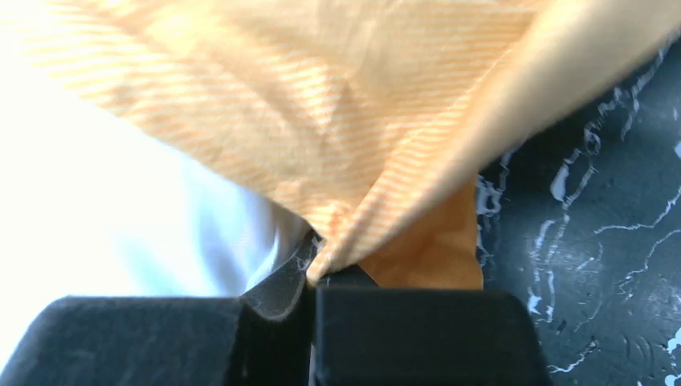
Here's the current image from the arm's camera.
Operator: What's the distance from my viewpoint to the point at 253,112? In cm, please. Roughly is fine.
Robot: The depth is 13 cm.
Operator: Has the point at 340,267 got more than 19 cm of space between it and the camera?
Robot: no
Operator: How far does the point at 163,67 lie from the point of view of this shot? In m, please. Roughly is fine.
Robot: 0.13 m or so.
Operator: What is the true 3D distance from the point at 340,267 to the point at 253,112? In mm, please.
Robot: That's roughly 68 mm.
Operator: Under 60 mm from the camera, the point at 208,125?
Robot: no
